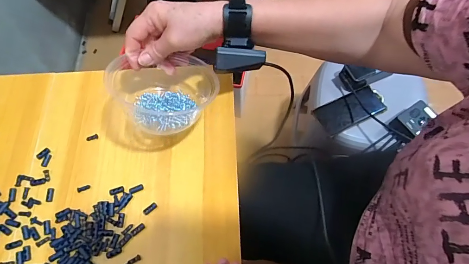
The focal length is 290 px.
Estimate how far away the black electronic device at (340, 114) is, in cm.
67.4
